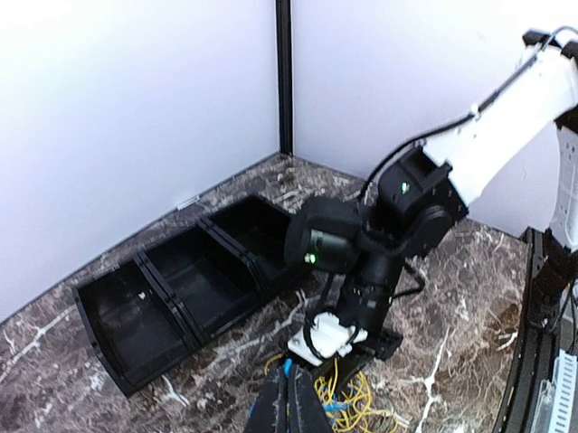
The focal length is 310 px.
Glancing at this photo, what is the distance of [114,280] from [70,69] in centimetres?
36.6

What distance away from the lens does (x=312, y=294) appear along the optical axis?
18.68 inches

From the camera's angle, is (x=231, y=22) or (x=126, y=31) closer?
(x=126, y=31)

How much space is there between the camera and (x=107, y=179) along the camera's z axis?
537 mm

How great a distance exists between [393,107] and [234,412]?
70.2 centimetres

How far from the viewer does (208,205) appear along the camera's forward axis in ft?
2.230

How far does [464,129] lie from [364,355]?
242 millimetres

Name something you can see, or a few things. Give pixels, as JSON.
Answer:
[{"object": "blue cable", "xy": [287, 369]}]

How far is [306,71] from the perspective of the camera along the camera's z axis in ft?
2.622

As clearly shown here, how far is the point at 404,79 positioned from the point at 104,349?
77.0 cm

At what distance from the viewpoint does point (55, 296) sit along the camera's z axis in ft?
1.471

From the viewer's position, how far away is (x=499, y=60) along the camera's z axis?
479mm

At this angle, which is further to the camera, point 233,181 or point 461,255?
point 233,181

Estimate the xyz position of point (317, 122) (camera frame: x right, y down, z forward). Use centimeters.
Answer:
(8.3, -26.8, 85.8)

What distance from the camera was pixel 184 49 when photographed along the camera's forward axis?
0.564 meters

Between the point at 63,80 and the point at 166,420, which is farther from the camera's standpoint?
the point at 63,80

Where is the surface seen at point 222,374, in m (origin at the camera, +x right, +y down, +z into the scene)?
(-0.084, 0.205, 0.360)

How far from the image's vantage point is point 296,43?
77.0cm
